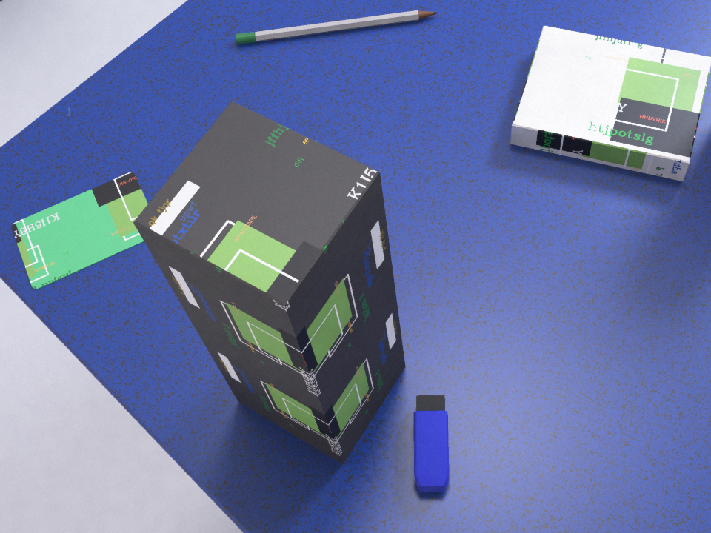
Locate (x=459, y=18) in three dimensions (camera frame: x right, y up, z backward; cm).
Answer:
(7.2, 17.2, -68.0)

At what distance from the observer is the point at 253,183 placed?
1.260ft

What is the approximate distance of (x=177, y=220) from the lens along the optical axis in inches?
14.93

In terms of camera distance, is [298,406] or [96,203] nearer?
[298,406]

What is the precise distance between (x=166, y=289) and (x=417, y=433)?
0.183m

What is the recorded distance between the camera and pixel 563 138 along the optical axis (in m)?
0.603

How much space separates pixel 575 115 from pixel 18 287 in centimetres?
36.4

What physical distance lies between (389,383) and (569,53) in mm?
249

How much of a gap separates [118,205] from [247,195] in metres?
0.275

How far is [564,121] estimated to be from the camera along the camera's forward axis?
1.989ft

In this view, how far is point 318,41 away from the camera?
0.682 meters

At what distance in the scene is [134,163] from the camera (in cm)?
64.9

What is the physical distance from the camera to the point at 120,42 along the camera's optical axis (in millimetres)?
1765

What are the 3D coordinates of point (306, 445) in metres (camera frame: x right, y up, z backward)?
(-0.028, -0.100, -0.548)

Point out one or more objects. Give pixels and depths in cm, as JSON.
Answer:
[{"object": "pencil", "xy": [332, 27], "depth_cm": 68.0}, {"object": "plug", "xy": [431, 443], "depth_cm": 52.6}]

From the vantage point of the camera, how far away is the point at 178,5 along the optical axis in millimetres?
1793

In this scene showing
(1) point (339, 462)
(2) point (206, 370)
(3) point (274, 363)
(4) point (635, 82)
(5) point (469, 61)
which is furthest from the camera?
(5) point (469, 61)

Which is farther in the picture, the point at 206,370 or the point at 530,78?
the point at 530,78
